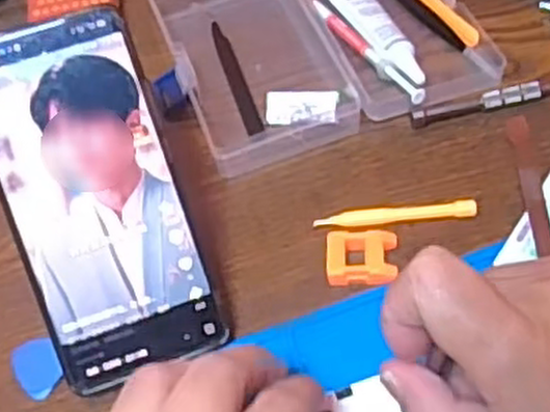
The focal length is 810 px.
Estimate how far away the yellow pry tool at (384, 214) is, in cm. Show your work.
Opposite edges: (313, 222), (477, 207)
Physical size parallel to the image plane ≈ 8.4 cm
Size in pixels = √((477 - 313)² + (222 - 207)²) = 165 px
Distance from the camera = focal length × physical size / size in pixels = 810 × 8.4 / 165 = 41.2 cm
